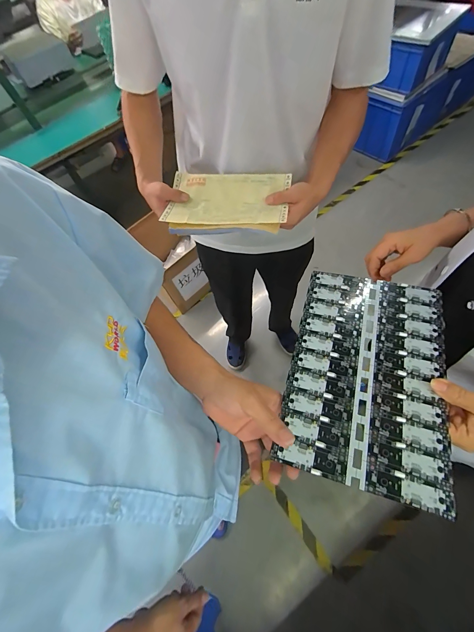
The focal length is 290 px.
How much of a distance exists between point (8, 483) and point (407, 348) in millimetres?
404

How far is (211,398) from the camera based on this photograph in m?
0.358

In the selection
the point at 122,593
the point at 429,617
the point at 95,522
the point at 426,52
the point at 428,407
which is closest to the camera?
the point at 95,522

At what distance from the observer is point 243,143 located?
579 millimetres

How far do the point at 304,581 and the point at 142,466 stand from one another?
48.04 inches

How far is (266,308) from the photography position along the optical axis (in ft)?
5.164

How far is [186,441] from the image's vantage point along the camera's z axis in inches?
12.78

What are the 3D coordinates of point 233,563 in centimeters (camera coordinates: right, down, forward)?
(-1.4, 98.1, 113.4)

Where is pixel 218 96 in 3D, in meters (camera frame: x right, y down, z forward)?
(-0.034, -0.401, 0.523)

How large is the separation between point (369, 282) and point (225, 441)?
1.167ft

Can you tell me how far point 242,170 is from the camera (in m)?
0.617

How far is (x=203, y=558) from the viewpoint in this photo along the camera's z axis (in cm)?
114.6

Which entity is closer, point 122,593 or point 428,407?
point 122,593

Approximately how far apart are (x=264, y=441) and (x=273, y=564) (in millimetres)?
1121

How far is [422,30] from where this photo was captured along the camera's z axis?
5.703ft

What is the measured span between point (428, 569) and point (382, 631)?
256 mm

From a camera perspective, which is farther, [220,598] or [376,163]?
[376,163]

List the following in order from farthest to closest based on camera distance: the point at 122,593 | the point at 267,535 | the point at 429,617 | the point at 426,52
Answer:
the point at 426,52
the point at 267,535
the point at 429,617
the point at 122,593

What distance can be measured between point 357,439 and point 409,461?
0.170 feet

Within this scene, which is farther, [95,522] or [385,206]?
[385,206]

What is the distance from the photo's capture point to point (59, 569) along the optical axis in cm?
21.7

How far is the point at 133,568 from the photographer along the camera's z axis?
279mm

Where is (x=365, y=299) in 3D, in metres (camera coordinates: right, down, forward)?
(0.184, -0.023, 0.409)
